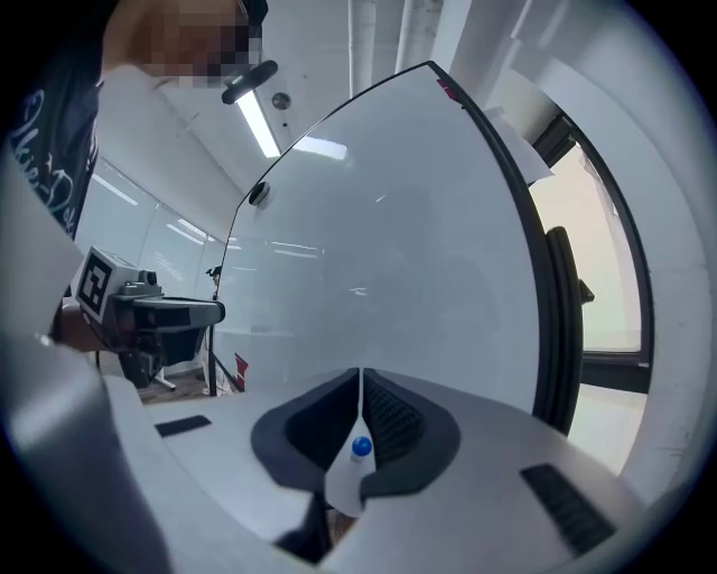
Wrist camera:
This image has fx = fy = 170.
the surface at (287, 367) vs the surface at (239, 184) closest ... The surface at (287, 367).
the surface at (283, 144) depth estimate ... 2061mm.
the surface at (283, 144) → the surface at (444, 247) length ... 3193mm.
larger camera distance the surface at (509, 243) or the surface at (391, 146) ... The surface at (391, 146).
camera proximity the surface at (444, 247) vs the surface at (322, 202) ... The surface at (444, 247).
